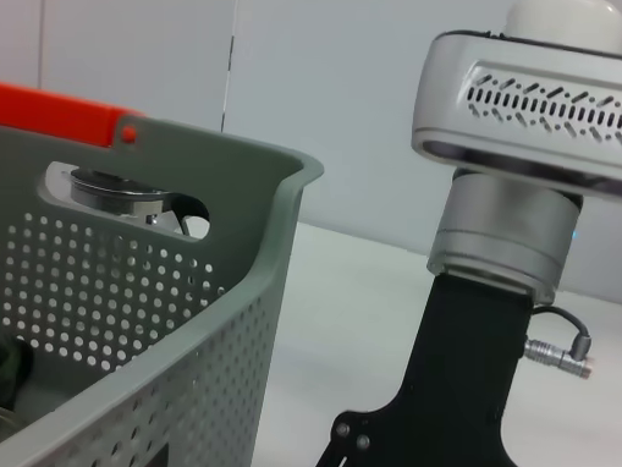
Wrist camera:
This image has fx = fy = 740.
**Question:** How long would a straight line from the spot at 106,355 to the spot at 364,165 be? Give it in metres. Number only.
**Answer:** 0.519

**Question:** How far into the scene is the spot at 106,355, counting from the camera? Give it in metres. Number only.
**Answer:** 0.445

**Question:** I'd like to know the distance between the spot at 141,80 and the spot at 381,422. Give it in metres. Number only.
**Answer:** 0.525

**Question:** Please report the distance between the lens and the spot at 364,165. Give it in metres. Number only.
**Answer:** 0.903

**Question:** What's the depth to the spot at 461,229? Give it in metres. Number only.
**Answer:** 0.300

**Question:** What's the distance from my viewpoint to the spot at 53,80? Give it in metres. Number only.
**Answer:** 0.603

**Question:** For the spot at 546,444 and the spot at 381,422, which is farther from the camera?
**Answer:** spot at 546,444

